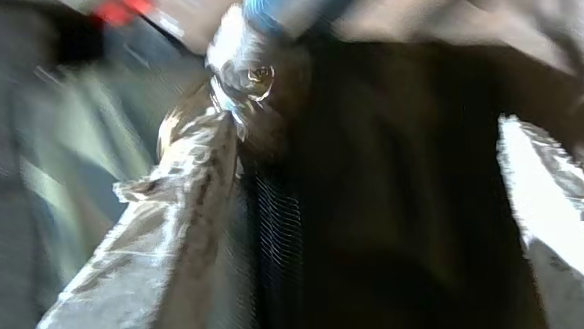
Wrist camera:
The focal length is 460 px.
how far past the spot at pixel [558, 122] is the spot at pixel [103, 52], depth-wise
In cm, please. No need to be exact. approx. 50 cm
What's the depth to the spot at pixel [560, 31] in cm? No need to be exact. approx. 21 cm
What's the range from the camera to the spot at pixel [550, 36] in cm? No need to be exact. approx. 21 cm
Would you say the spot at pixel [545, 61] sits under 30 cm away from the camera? yes
